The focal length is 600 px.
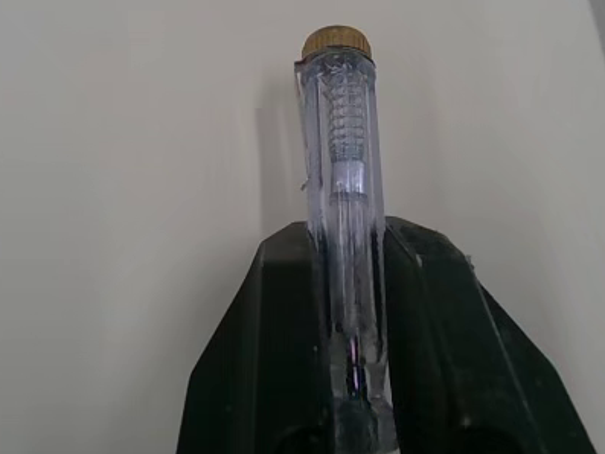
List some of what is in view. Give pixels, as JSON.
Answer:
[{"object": "clear-plastic screwdriver", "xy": [340, 143]}]

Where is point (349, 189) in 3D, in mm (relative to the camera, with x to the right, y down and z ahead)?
(8, -6, 96)

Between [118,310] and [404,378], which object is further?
[118,310]

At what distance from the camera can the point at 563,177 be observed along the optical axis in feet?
0.389

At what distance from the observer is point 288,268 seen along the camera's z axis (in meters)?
0.079

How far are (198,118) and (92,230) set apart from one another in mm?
29

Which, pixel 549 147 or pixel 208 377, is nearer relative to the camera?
pixel 208 377

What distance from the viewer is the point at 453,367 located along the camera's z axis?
6.4 cm

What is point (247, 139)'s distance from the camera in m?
0.115

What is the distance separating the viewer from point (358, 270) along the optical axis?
0.091 meters

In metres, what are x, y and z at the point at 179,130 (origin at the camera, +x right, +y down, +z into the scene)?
(-0.023, -0.019, 0.113)

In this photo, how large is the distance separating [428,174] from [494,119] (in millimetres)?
19

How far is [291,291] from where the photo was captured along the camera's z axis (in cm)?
7.5

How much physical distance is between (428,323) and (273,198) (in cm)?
4.9

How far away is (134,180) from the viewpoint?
0.360 feet

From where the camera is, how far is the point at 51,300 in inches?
4.04

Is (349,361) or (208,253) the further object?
(208,253)
